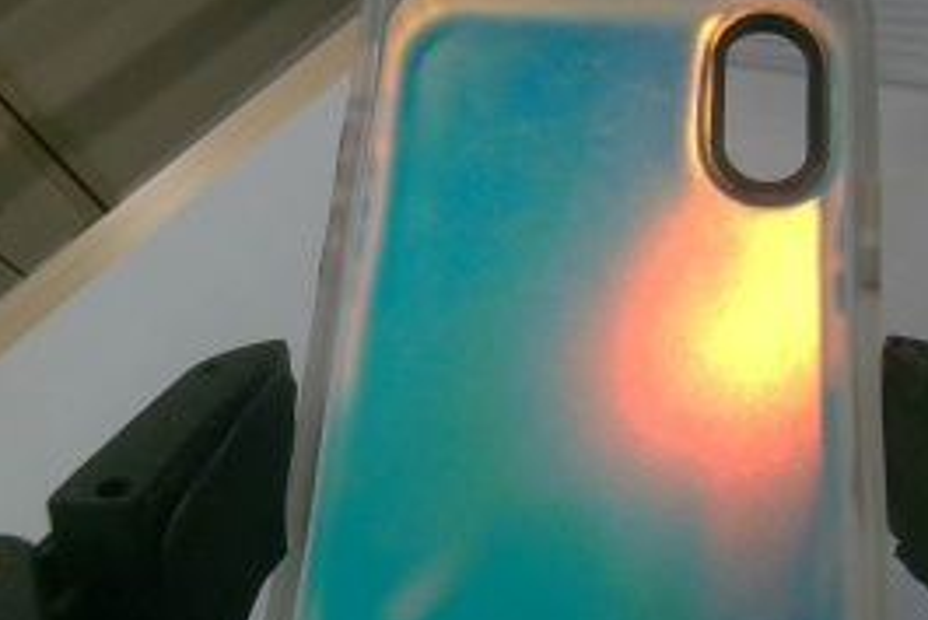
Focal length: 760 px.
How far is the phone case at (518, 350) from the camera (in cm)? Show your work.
True size ≈ 6.7 cm
Edges: (312, 345), (876, 359)
Size in pixels = √((876 − 312)² + (359 − 345)²) = 564 px
Depth = focal length × true size ÷ size in pixels = 760 × 6.7 ÷ 564 = 9.0 cm
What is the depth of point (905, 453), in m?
0.083
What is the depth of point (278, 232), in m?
0.334
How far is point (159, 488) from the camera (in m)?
0.065
